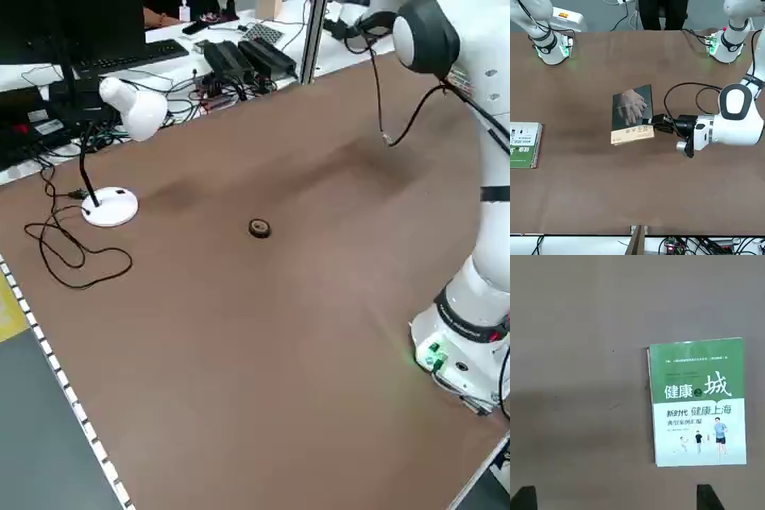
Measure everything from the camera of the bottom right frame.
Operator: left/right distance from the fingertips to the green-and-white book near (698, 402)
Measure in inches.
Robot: right 5.1 inches
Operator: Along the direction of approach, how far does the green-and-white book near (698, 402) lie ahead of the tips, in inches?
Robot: 14.4 inches
